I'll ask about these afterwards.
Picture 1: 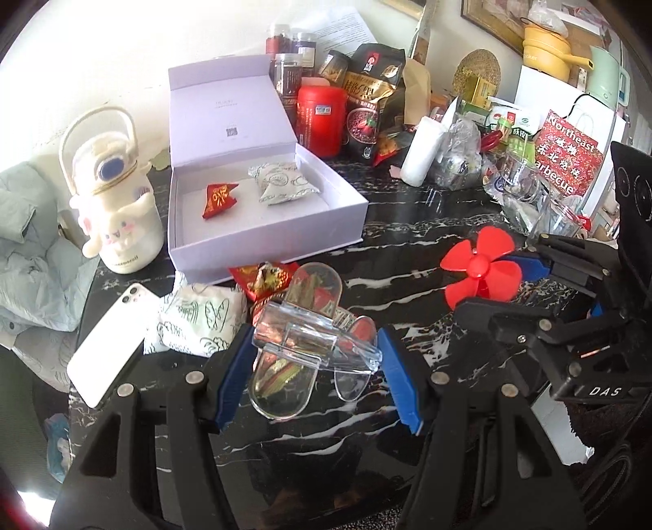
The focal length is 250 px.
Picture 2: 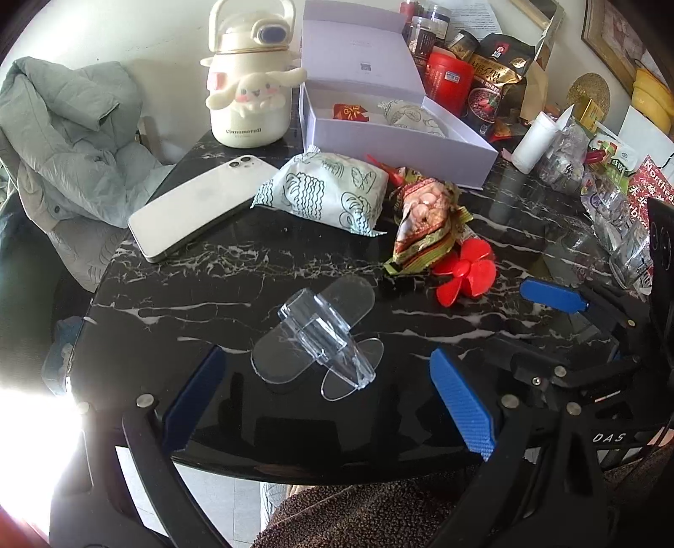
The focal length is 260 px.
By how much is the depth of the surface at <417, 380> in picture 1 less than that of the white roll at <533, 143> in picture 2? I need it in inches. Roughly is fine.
10 inches
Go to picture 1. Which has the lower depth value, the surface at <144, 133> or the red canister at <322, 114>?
the red canister at <322, 114>
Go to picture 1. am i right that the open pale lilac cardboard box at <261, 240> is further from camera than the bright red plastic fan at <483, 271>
yes
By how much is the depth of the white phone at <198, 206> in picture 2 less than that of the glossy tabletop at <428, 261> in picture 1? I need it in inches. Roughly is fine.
4 inches
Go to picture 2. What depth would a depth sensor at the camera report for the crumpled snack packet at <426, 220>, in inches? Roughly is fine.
6 inches
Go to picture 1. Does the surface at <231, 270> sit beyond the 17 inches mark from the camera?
no
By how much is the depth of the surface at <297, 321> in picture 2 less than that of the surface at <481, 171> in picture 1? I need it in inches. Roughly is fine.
11 inches
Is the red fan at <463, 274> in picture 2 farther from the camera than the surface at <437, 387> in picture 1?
yes
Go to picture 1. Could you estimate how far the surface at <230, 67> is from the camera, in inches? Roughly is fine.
15 inches
